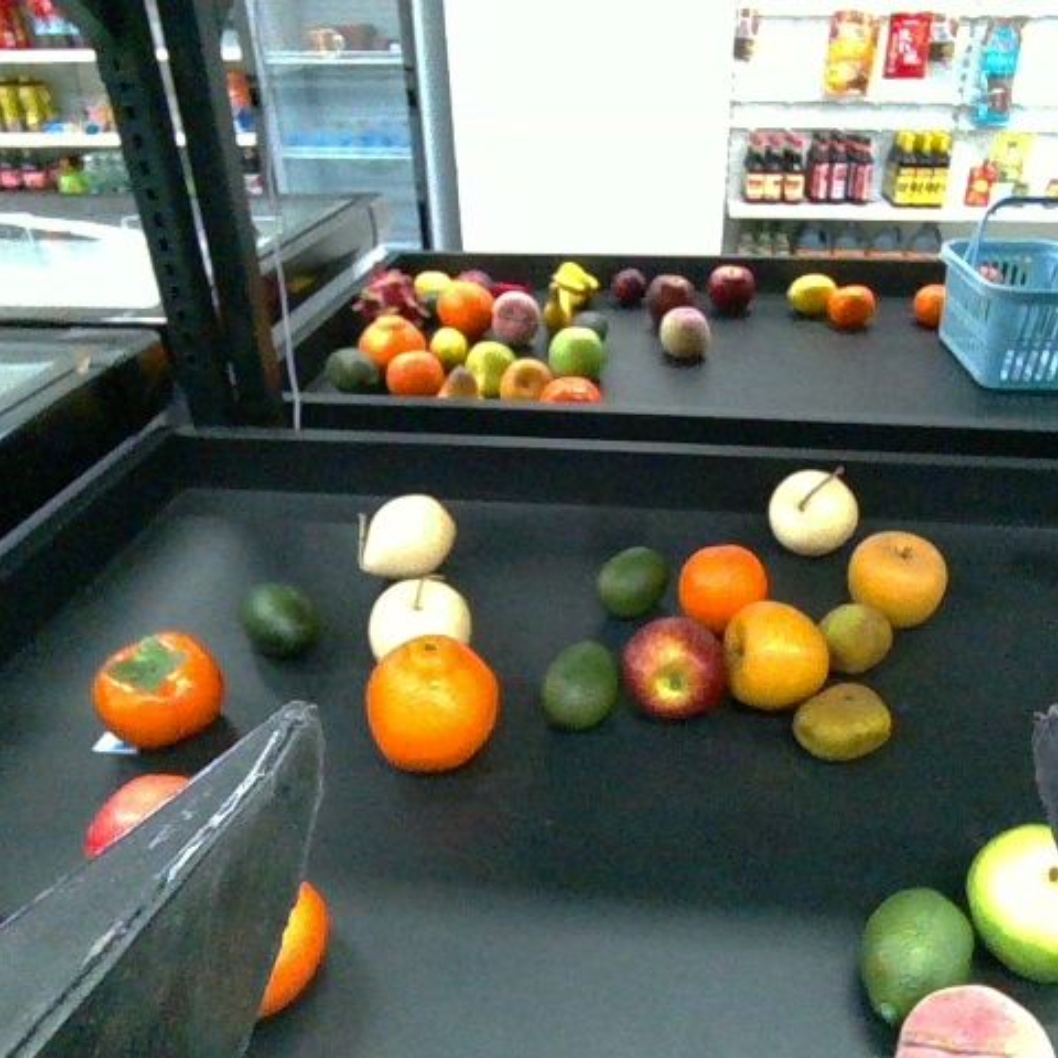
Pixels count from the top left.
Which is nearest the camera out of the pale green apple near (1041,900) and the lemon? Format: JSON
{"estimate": "pale green apple"}
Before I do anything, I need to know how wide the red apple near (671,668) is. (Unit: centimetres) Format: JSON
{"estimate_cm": 7.9}
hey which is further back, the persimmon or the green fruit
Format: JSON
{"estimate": "persimmon"}
